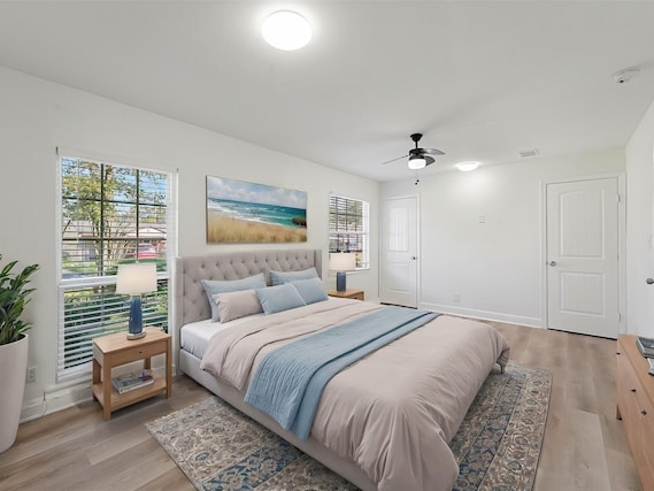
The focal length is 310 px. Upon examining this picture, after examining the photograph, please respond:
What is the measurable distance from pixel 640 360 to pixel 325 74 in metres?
2.61

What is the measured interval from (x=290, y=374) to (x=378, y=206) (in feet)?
15.6

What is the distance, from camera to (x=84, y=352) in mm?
2529

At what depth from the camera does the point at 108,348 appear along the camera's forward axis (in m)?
2.25

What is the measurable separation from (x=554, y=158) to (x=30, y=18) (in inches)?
217

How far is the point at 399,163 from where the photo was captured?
4727 millimetres

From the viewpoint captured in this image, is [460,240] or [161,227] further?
[460,240]

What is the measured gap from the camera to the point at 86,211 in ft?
8.31

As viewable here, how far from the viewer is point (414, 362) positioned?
190cm

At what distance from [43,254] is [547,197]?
225 inches

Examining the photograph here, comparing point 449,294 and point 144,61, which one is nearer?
point 144,61

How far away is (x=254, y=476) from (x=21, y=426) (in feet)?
5.93

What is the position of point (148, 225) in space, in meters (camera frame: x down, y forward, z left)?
(-0.18, 2.90, 1.69)

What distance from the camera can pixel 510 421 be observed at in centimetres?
222

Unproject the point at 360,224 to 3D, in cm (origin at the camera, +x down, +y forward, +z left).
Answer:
(-39, 590, -63)

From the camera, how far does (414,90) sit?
2.45m

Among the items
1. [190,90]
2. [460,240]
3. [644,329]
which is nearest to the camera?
[190,90]

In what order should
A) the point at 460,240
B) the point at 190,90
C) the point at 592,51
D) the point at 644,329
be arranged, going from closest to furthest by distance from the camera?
the point at 592,51, the point at 190,90, the point at 644,329, the point at 460,240

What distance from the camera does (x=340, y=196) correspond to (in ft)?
17.0

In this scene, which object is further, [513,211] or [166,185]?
[513,211]

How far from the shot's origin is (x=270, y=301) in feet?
10.3

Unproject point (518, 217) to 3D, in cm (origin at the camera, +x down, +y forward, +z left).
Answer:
(-41, 466, -286)

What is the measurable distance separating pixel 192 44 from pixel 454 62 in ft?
5.52
